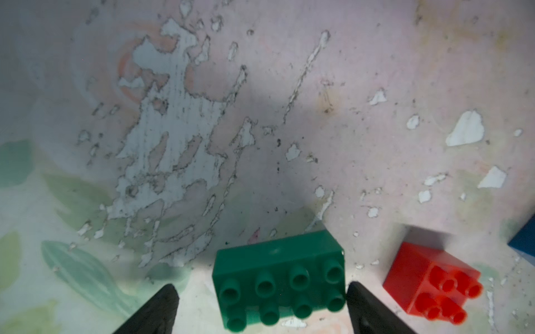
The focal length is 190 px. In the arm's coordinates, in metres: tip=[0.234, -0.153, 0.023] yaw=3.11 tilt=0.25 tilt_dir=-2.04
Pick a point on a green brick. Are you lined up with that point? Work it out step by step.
Green brick: pixel (279, 274)
Going straight down, the gripper lands at: (261, 285)
Offset right in the picture: about 0.008 m
Offset up in the picture: about 0.011 m
Picture right, in the arm's axes = (cos(yaw), sin(yaw)) = (cos(3.11), sin(3.11)) = (-1.000, 0.032)
Picture up, in the arm's axes = (-sin(yaw), cos(yaw)) = (-0.032, -1.000)
Move = offset right * picture right + offset up * picture up = 0.008 * (-1.000, 0.032) + 0.011 * (-0.032, -1.000) = (-0.008, -0.011) m
New position = tip + move = (0.234, -0.153) + (-0.008, -0.011) = (0.226, -0.164) m
Distance to move = sqrt((-0.008)^2 + (-0.011)^2) = 0.014 m
Lined up (within 0.02 m)? 0.014 < 0.02, so yes
